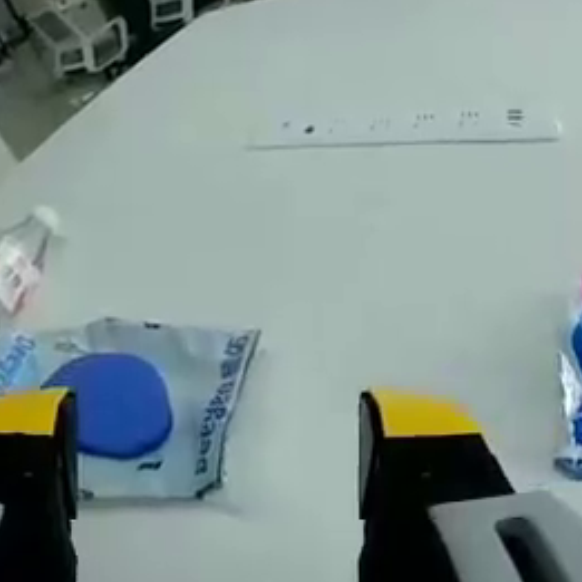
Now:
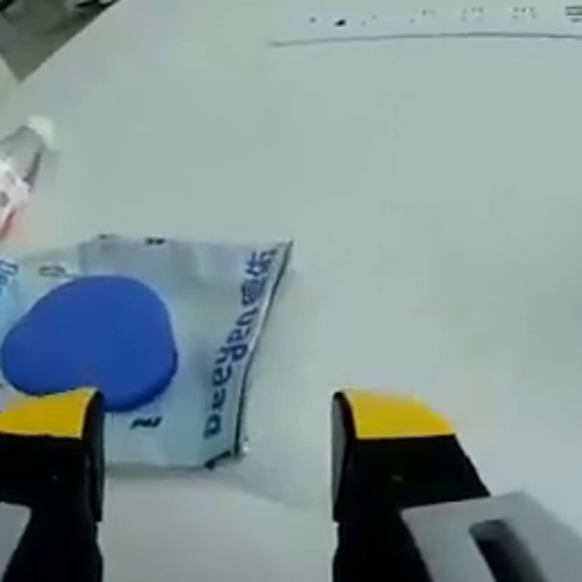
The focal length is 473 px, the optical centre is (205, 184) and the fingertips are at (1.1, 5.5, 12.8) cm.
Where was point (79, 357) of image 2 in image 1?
[90, 416]
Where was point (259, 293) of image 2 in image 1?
[235, 368]
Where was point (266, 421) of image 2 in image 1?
[242, 464]
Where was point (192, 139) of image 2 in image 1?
[182, 236]
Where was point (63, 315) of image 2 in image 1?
[78, 384]
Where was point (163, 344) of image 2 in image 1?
[161, 407]
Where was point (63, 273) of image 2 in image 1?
[75, 349]
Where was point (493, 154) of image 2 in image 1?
[427, 254]
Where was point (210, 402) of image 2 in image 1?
[199, 449]
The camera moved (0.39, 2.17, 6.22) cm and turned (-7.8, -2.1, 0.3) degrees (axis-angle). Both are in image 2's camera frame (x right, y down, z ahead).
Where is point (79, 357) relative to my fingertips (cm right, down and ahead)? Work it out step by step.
Match in image 1: (90, 416)
Lens distortion: too large to triangulate
Depth by eye ~ 21.3 cm
Right of the camera ~ -6.1 cm
Down from the camera ~ 8.4 cm
Offset = (right, down, depth) - fingertips = (-6.1, 8.4, 21.3) - (1.1, 5.5, 12.8) = (-7.2, 2.9, 8.5) cm
Between the fingers? no
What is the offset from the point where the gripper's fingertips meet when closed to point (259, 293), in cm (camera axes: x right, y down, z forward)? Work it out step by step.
Match in image 1: (235, 368)
Lens distortion: small
With the camera's turn undone = (235, 368) rotated by (7.8, 2.1, -0.3) degrees = (252, 297)
Disparity in x = 252 - 259 = -7 px, too small to triangulate
Depth by eye ~ 19.4 cm
Right of the camera ~ 2.3 cm
Down from the camera ~ 4.6 cm
Offset = (right, down, depth) - fingertips = (2.3, 4.6, 19.4) - (1.1, 5.5, 12.8) = (1.2, -0.9, 6.6) cm
Between the fingers? no
